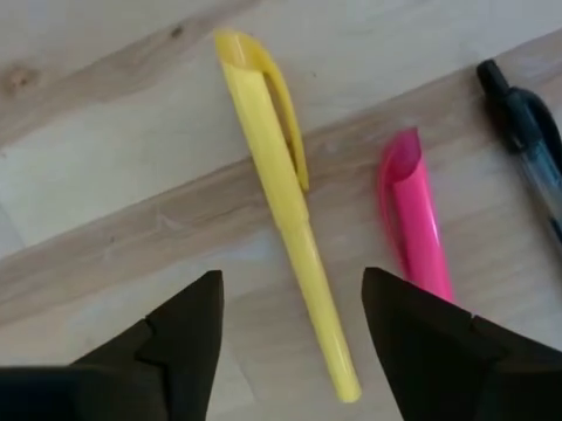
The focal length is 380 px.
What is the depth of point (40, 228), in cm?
15.0
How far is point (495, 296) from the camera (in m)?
0.139
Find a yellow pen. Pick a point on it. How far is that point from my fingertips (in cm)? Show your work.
Where the fingertips would meet: pixel (291, 281), depth ≈ 11.0 cm
Yellow pen: pixel (248, 66), depth ≈ 12.2 cm
Ahead = object depth - fingertip depth = 12.2 - 11.0 = 1.2 cm
Right of the fingertips ≈ -1.2 cm
Down from the fingertips ≈ -6.7 cm
Total distance = √(ahead² + right² + down²) = √(1.2² + (-1.2)² + (-6.7)²) = 6.9 cm
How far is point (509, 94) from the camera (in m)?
0.115
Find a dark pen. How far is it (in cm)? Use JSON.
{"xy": [519, 112], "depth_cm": 11.6}
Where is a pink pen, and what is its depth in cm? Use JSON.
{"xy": [405, 192], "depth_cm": 12.7}
